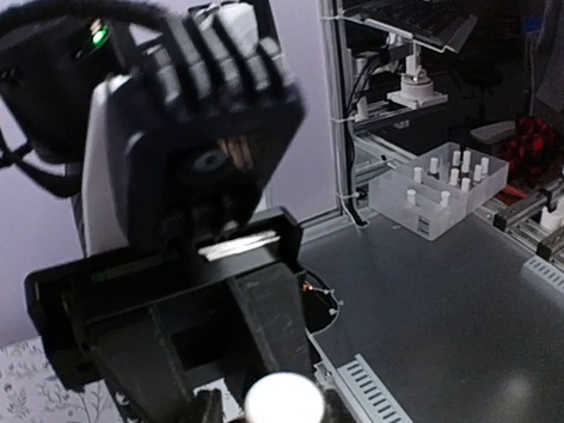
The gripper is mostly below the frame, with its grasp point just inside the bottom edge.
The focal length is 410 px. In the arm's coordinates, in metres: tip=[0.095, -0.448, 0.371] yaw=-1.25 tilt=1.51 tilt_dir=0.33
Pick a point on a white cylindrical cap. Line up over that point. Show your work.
White cylindrical cap: pixel (283, 403)
Spot straight below the gripper: (266, 406)
Gap right in the picture ≈ 0.008 m
Gap up in the picture ≈ -0.012 m
Picture right, in the arm's axes = (cos(yaw), sin(yaw)) = (cos(-1.25), sin(-1.25)) = (0.315, -0.949)
Picture up, in the arm's axes = (-sin(yaw), cos(yaw)) = (0.949, 0.315)
Move = gap right · picture right + gap up · picture up = 0.008 · (0.315, -0.949) + (-0.012) · (0.949, 0.315) = (-0.009, -0.011) m
Goal = tip + move = (0.095, -0.448) + (-0.009, -0.011) = (0.086, -0.459) m
Length of the move = √((-0.009)² + (-0.011)²) = 0.014 m
Lined up to begin with (within 0.02 m)? 0.014 < 0.02, so yes
